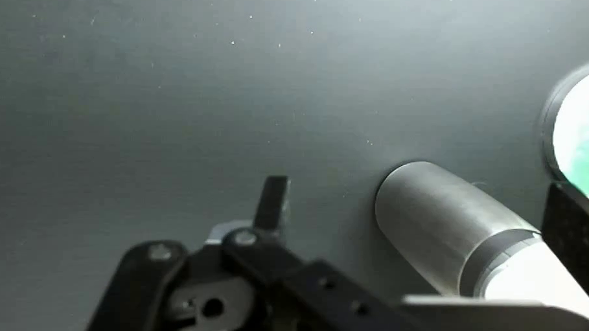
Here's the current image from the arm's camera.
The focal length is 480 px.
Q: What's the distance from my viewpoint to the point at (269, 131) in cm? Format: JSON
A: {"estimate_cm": 47.7}
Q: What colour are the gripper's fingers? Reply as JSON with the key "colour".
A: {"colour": "black"}
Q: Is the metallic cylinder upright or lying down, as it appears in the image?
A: Upright, seen from above
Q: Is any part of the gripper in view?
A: Yes, part of the gripper is in view.
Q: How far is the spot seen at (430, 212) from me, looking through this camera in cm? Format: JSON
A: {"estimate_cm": 38.2}
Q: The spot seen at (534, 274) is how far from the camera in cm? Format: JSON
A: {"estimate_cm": 27.2}
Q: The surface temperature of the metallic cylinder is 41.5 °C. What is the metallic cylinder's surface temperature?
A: 41.5 °C
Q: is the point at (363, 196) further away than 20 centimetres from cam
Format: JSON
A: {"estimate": true}
